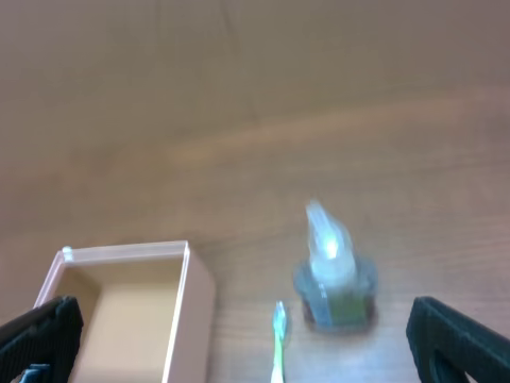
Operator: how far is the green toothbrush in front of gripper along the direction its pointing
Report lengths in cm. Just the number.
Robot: 25.4
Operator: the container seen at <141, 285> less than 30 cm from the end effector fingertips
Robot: no
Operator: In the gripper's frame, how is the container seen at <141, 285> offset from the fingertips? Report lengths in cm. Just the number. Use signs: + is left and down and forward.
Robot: 14.3, 26.1, 32.2
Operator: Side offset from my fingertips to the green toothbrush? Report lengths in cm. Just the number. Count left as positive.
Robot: -4.8
